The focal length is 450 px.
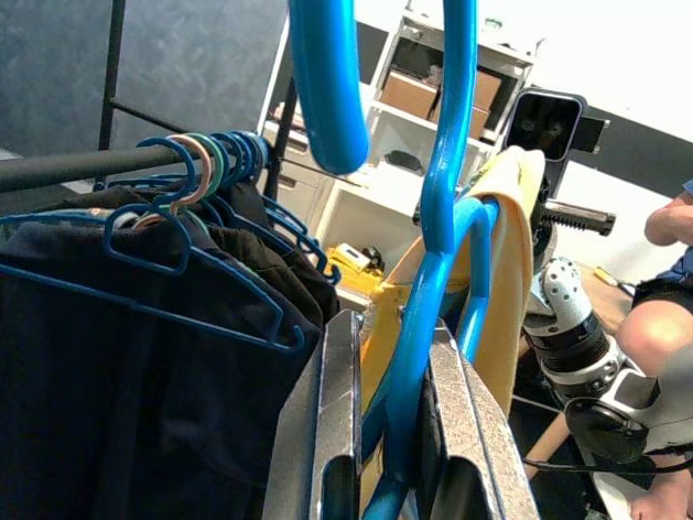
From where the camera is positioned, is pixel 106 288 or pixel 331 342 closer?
pixel 331 342

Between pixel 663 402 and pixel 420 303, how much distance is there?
39.2cm

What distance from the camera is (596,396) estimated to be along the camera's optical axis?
0.399 meters

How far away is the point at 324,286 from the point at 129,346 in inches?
8.85

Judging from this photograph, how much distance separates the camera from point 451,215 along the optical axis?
83 millimetres

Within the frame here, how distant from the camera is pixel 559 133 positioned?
0.994 feet

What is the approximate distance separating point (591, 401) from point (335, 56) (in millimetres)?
430

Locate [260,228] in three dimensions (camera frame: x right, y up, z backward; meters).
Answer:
(-0.104, 0.038, -0.538)

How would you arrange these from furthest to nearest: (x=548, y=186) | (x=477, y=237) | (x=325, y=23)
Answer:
(x=548, y=186)
(x=477, y=237)
(x=325, y=23)

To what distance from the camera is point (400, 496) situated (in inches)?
3.02

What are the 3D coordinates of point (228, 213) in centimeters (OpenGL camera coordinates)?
(-13.9, 5.5, -52.6)

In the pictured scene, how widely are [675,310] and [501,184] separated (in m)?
1.110

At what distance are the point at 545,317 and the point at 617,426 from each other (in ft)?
0.367

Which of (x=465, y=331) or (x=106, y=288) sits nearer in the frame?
(x=465, y=331)

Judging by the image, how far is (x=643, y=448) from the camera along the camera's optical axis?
38.5cm

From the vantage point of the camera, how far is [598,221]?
27.3 centimetres

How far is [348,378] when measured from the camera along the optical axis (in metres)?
0.076

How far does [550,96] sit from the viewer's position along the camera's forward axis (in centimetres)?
29.9

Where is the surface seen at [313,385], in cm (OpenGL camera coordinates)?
(-0.6, -2.2, -7.7)

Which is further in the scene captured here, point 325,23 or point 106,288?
point 106,288

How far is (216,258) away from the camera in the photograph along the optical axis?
1.381 feet

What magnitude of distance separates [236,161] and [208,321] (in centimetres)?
19.3

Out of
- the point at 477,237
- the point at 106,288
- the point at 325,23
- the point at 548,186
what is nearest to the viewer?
the point at 325,23
